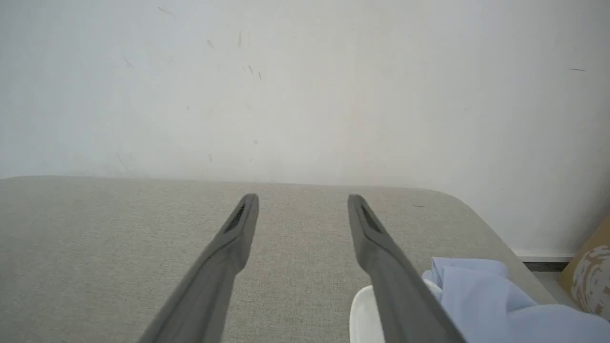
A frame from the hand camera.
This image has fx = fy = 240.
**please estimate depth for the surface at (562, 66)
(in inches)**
It's 17.5 inches away.

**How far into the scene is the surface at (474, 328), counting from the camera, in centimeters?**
The depth is 21.4 centimeters.

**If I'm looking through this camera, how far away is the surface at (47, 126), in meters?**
Its depth is about 0.643 meters.

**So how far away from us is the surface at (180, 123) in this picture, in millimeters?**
The camera is 597 millimeters from the surface at (180, 123).

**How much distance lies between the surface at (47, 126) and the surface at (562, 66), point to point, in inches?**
About 50.6 inches, straight-line.

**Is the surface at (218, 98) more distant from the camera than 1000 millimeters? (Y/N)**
N.

